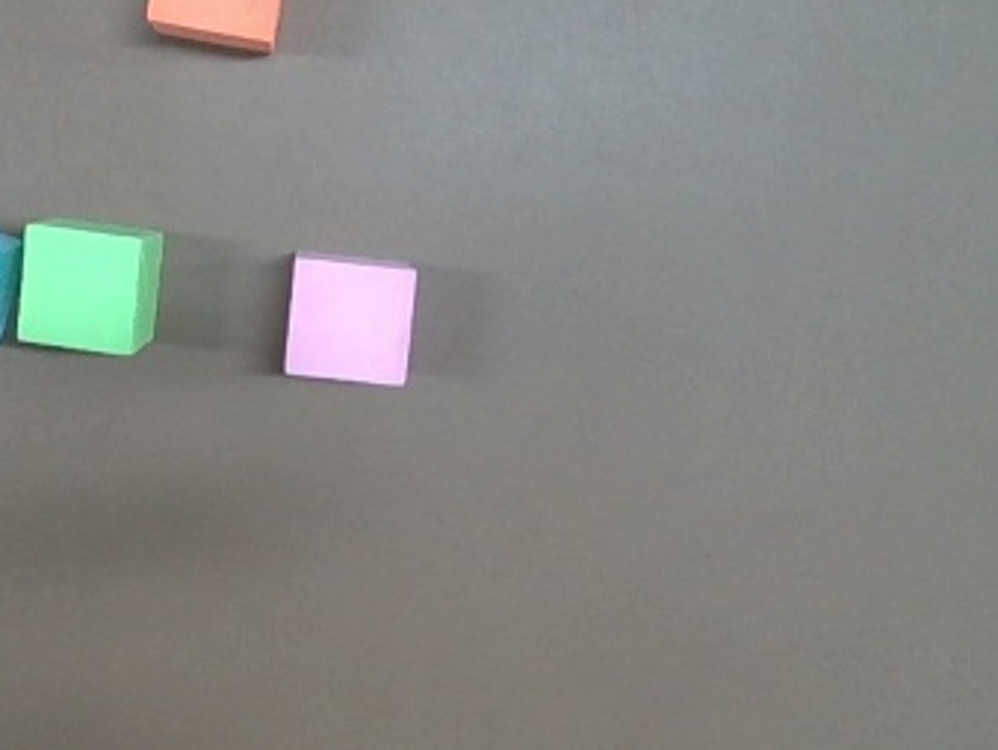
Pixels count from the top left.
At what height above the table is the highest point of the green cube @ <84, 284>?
About 62 mm
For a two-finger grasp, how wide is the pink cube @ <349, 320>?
About 63 mm
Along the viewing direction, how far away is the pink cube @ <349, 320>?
About 580 mm
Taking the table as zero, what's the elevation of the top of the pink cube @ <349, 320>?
About 58 mm
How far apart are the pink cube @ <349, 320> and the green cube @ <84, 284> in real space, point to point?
About 135 mm
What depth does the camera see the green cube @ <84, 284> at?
About 575 mm
